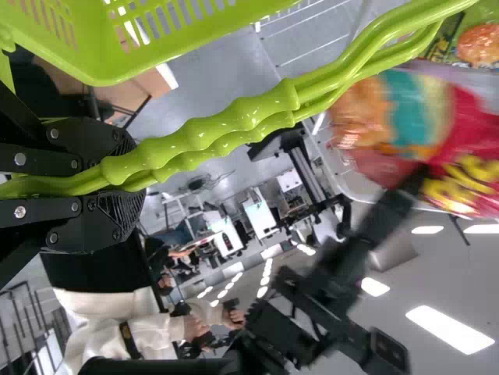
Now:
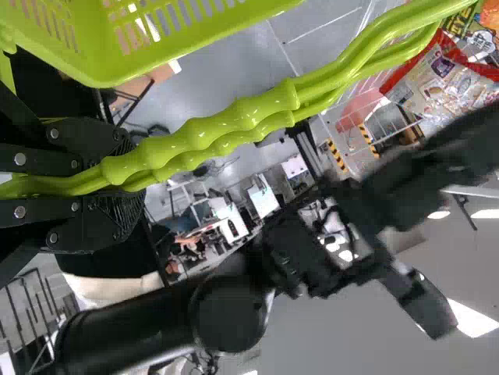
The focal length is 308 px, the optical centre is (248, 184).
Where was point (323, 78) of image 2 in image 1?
moved
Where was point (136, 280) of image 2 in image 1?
[128, 294]
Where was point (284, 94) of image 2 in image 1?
moved
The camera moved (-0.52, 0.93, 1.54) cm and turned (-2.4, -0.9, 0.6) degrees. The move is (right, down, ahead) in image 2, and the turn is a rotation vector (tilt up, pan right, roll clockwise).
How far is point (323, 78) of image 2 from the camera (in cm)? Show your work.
In image 1: it moved, so can't triangulate
Estimated depth ≈ 13.2 cm
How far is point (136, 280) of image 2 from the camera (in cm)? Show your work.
In image 1: (128, 294)
Lens distortion: small
With the camera's turn undone = (128, 294) rotated by (2.4, 0.9, -0.6) degrees = (136, 280)
Parallax in x = 136 - 136 = 0 px, too small to triangulate
Estimated depth ≈ 128.3 cm
